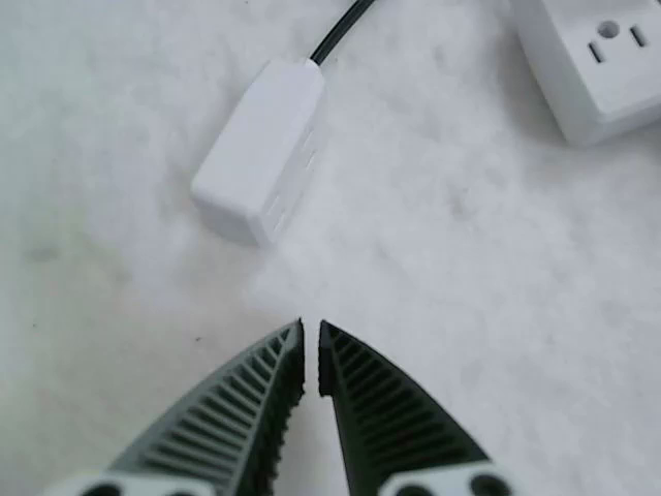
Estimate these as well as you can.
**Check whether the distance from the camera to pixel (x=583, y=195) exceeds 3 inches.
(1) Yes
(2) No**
1

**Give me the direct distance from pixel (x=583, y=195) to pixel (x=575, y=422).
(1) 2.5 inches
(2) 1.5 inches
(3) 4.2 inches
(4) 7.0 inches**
1

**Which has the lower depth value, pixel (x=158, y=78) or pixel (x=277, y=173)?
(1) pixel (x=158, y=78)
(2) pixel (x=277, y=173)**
2

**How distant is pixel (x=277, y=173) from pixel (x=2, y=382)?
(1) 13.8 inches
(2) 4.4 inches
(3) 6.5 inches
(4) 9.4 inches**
2

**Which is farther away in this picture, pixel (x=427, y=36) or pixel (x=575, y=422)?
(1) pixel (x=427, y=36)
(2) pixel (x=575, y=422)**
1

